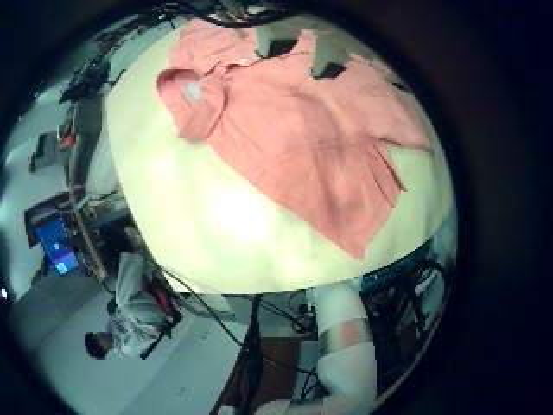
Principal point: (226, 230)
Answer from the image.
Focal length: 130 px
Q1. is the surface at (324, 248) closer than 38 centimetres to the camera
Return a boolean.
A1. True

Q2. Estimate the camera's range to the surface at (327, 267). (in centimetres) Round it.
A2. 18

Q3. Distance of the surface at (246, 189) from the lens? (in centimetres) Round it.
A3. 18

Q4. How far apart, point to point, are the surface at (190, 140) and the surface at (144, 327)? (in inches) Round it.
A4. 51

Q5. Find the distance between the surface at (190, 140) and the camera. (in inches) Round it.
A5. 7

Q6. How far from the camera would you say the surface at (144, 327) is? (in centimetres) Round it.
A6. 79

